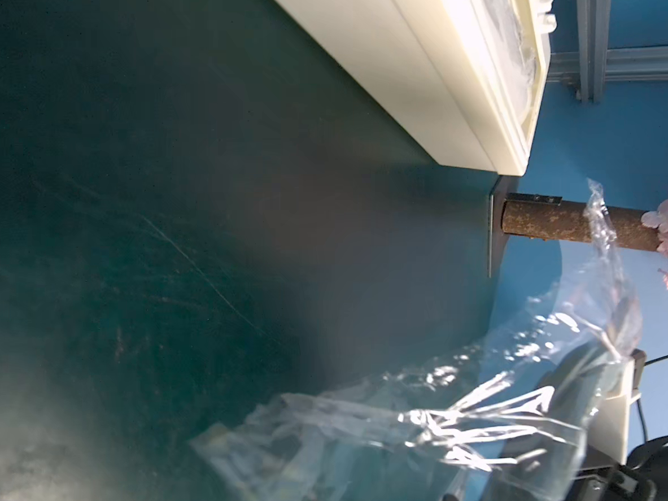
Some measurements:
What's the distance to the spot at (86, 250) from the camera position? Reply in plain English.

The distance between the lens and the spot at (86, 250) is 5.2 inches.

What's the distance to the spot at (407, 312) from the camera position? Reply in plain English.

The distance between the lens and the spot at (407, 312) is 13.6 inches.

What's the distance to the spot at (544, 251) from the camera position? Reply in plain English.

The distance between the lens and the spot at (544, 251) is 24.8 inches.

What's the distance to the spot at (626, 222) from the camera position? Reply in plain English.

The distance between the lens and the spot at (626, 222) is 18.3 inches.

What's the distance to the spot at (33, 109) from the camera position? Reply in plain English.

The distance between the lens and the spot at (33, 109) is 4.6 inches.

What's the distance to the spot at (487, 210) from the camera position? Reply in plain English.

The distance between the lens and the spot at (487, 210) is 19.6 inches.

